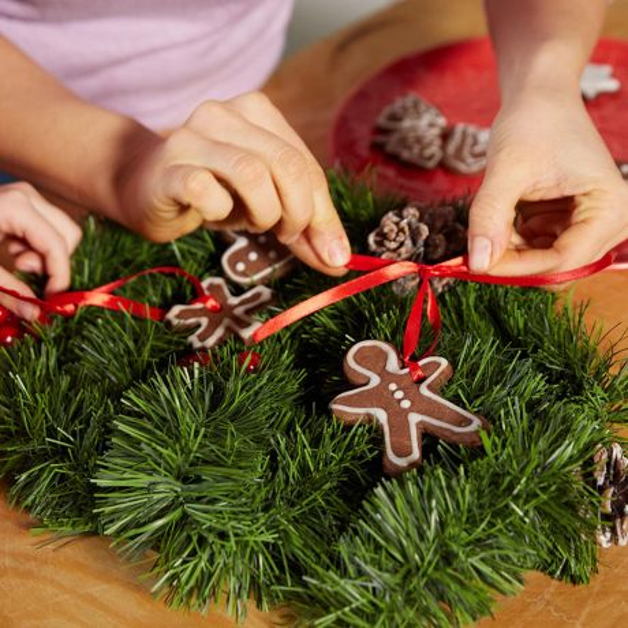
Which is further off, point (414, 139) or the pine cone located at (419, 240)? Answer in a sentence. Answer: Point (414, 139), it's more distant.
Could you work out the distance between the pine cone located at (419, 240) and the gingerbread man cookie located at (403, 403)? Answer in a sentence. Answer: That's roughly 9.5 cm.
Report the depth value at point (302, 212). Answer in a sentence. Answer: I'd say 62.5 cm.
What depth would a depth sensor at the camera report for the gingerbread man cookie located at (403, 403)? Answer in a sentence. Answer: Its depth is about 58.4 cm.
